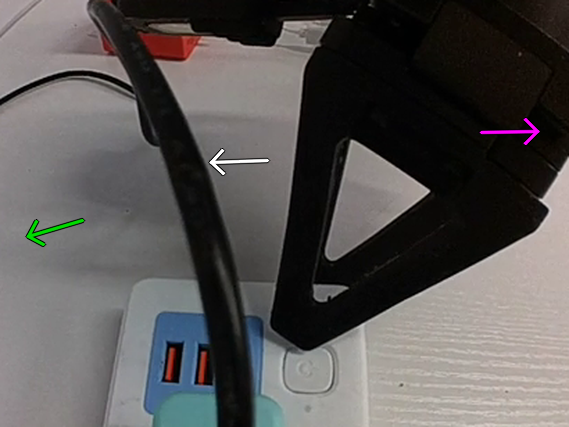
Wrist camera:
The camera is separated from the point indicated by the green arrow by 7.6 inches.
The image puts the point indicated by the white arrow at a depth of 9.0 inches.
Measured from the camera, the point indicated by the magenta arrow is 3.8 inches away.
